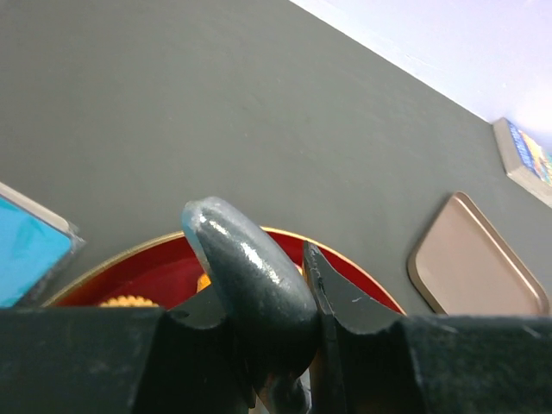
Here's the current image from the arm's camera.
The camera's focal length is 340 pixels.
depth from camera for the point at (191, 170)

25.1 centimeters

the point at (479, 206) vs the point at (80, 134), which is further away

the point at (479, 206)

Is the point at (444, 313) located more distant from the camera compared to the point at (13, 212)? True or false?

true

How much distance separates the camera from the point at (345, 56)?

45.5 centimeters

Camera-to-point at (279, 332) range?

7.4 centimeters

